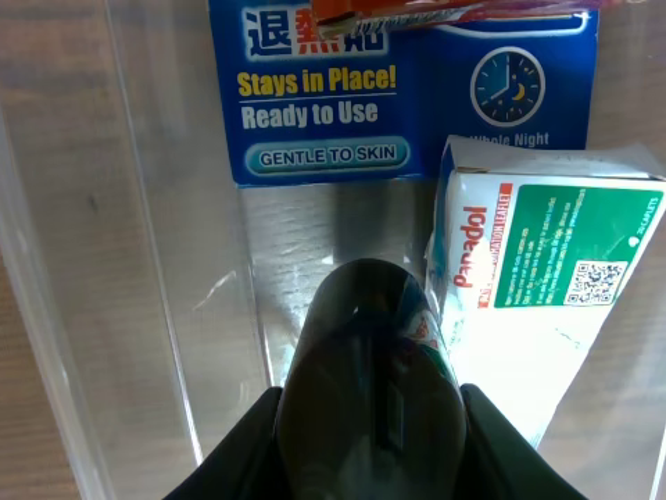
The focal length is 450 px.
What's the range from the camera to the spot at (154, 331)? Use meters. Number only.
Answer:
0.180
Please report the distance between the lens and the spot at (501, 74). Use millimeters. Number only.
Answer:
116
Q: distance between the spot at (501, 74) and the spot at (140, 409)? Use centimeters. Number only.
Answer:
18.3
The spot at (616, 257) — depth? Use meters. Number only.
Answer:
0.107
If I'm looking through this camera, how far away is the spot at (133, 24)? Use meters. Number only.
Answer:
0.147
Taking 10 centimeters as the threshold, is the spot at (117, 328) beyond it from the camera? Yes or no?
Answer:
yes
